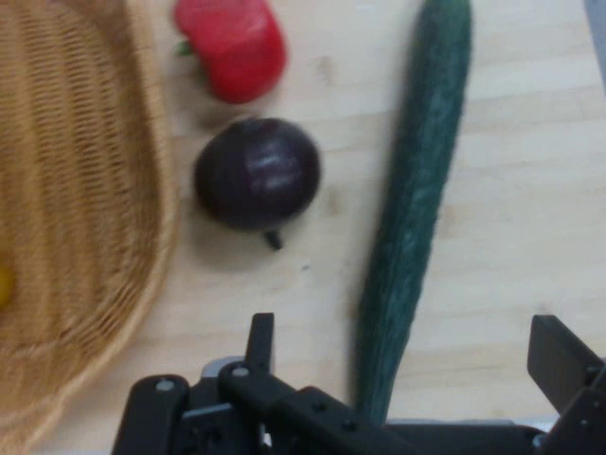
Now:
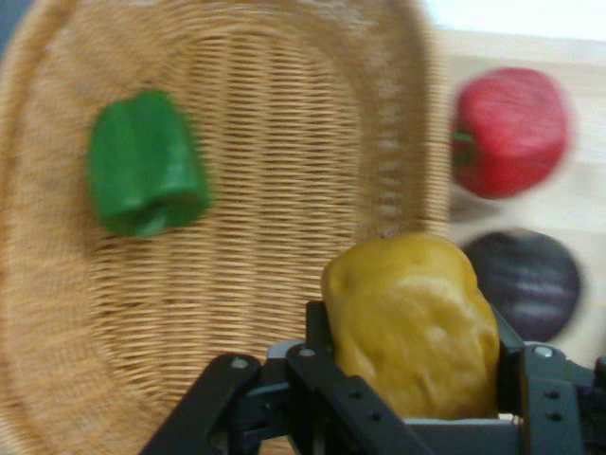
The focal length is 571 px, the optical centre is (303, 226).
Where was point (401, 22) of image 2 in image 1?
out of view
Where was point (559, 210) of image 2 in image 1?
[309, 102]
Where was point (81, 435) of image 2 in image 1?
out of view
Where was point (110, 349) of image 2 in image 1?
out of view
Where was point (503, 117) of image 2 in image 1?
[210, 18]
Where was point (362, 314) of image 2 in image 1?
out of view
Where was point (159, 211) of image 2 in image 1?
out of view
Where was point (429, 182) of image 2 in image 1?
[143, 89]
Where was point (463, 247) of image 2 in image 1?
[204, 147]
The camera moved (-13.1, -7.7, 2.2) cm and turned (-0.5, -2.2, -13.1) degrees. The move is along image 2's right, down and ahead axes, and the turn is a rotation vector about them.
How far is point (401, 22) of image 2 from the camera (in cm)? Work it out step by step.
Same point in image 1: out of view, so can't triangulate
Depth ≈ 36.4 cm
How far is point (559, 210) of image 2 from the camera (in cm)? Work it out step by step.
Same point in image 1: (309, 102)
Lens distortion: small
Corrected for the turn = (309, 102) rotated by (0.5, 2.2, 13.1) degrees = (359, 104)
Parallax in x = 359 − 559 = -200 px
Pixels from centre = 359 − 303 = 56 px
Depth = (focal length × move right − pixels from centre × move ahead) ÷ parallax = (571 × (-13.1) − 56 × 2.2) ÷ (-200) = (-7480.1 − 123.2) ÷ (-200) = -7603.3 ÷ (-200) = 38.0 cm
